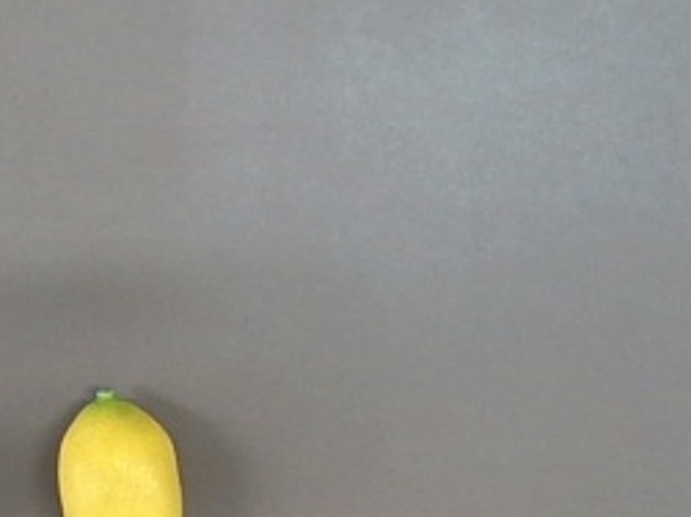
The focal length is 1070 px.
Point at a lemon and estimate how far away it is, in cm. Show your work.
Pixel: (114, 457)
Opposite edges: (59, 481), (177, 481)
Apparent span = 177 - 59 = 118 px
True span ~ 5.9 cm
Depth = focal length * true span / apparent span = 1070 * 5.9 / 118 = 53.5 cm
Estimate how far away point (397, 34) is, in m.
0.536
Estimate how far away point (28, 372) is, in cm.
57.4
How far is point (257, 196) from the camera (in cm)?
55.3
